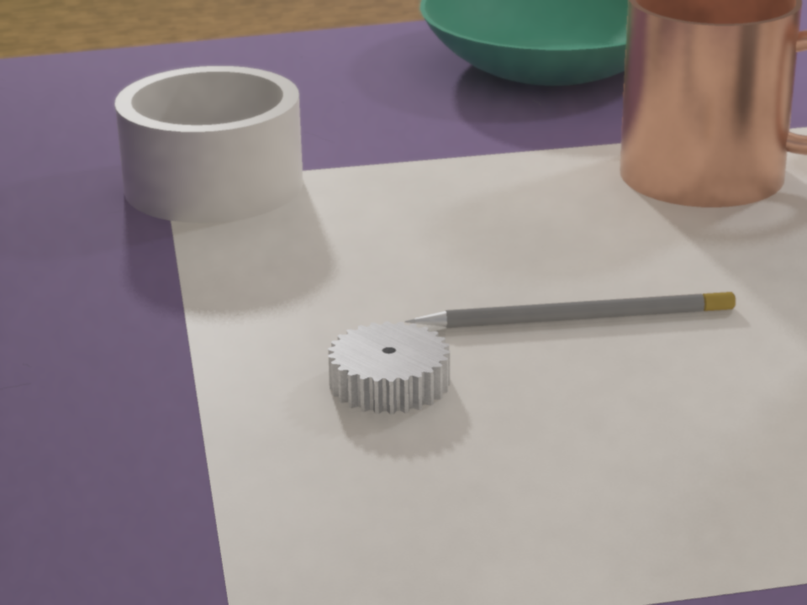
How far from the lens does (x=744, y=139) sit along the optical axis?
0.81 meters

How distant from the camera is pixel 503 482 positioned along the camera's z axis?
0.61 meters

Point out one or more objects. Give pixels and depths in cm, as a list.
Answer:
- gear [389,367]: 65.8 cm

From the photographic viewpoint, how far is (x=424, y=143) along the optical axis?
903 millimetres

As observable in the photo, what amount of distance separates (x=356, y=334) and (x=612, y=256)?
0.503 feet

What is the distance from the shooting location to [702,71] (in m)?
0.79

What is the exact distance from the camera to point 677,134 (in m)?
0.81

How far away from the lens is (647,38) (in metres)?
0.80

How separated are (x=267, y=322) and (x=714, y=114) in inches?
9.57

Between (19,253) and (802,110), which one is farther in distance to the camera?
(802,110)

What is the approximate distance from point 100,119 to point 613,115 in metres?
0.29

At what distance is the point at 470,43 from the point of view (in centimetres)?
94.3

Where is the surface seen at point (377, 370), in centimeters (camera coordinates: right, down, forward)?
(-1.0, 2.7, 65.5)

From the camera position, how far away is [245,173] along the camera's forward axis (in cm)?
80.9

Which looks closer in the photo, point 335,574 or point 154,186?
point 335,574

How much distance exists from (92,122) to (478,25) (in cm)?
25.3

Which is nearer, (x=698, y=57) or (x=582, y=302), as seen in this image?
(x=582, y=302)

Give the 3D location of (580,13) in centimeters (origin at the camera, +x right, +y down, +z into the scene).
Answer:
(11.2, -18.2, 105.1)
